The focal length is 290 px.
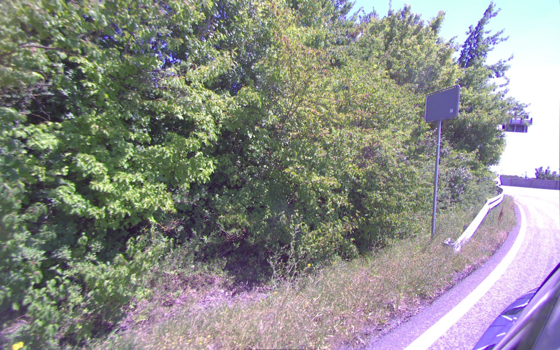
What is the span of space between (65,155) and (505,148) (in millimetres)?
17385

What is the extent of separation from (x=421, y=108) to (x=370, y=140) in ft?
11.8

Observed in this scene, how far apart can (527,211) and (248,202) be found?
1328 cm

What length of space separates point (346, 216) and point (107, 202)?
5.06 meters

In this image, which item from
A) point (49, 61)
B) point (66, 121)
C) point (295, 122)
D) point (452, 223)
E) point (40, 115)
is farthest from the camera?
point (452, 223)

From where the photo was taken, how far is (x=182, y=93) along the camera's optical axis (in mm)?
4245

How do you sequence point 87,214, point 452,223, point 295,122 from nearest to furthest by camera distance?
point 87,214 < point 295,122 < point 452,223

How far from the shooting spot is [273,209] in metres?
5.13

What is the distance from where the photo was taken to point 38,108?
177 inches

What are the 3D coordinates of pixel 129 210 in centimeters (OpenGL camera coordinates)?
(-171, -43, -337)

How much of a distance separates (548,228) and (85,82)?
11.4 m

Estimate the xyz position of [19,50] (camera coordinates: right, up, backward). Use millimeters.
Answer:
(-2117, 959, -2384)

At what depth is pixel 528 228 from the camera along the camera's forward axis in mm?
8261

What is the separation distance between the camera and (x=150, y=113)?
4.83 m

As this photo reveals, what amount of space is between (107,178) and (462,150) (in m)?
14.1

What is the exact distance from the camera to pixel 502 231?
23.6 feet

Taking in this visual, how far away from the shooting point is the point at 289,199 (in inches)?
220

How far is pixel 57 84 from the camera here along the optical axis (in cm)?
357

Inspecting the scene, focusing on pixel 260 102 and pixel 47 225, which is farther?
pixel 260 102

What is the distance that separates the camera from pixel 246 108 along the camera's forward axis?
4.90 metres

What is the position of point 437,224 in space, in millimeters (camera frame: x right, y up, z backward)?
(4226, -1319, -7567)

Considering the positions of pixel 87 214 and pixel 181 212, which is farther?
pixel 181 212

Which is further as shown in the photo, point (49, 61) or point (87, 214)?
point (87, 214)
